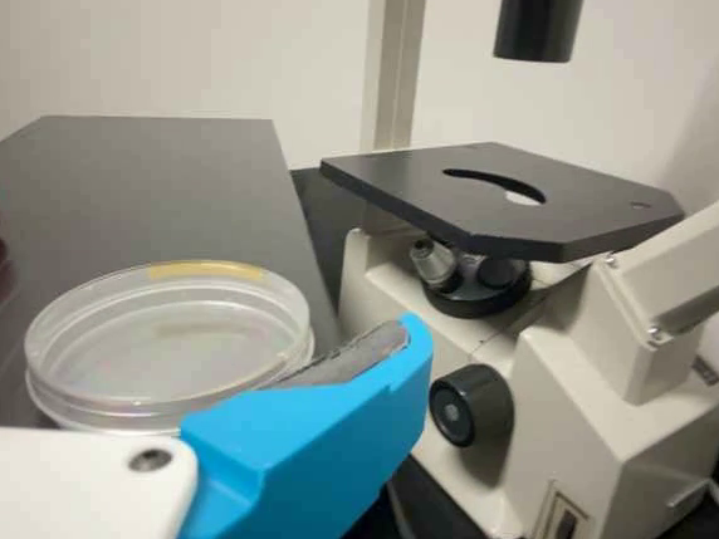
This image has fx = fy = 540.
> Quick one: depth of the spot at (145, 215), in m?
0.341 m
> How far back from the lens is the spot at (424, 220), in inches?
11.9 in
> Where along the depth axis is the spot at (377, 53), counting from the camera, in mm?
421 mm
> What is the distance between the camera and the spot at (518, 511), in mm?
323 mm
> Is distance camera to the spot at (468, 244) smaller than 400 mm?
yes
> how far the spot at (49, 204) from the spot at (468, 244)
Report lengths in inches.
10.4 in
